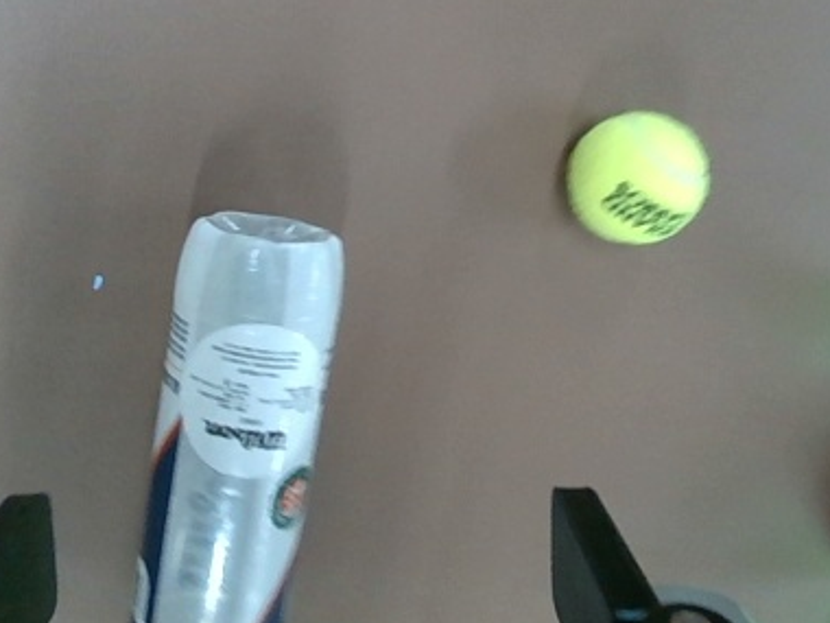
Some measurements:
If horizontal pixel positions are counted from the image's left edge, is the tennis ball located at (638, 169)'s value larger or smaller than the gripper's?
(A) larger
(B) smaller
A
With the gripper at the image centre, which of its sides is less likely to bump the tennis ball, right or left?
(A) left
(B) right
A
